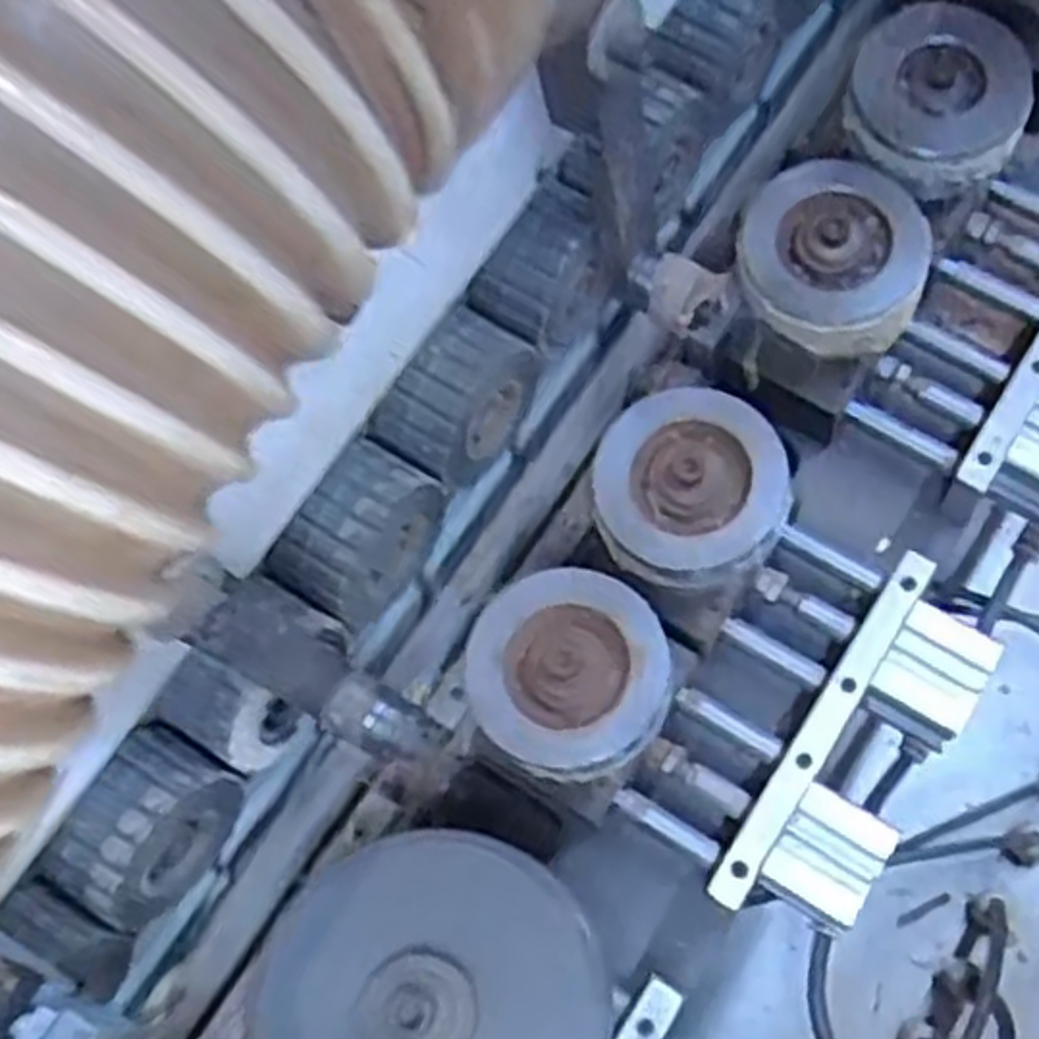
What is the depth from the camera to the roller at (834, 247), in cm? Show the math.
Edge pixels: (735, 258), (933, 258)
Real span across the line of sight ≈ 8.0 cm
Apparent span = 933 - 735 = 198 px
Focal length ≈ 1210 px
Distance = focal length · real span / apparent span = 1210 · 8.0 / 198 = 48.9 cm
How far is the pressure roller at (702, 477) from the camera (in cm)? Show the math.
Edge pixels: (691, 386), (691, 590)
Real span across the line of sight ≈ 7.7 cm
Apparent span = 590 - 386 = 204 px
Distance = focal length · real span / apparent span = 1210 · 7.7 / 204 = 45.7 cm
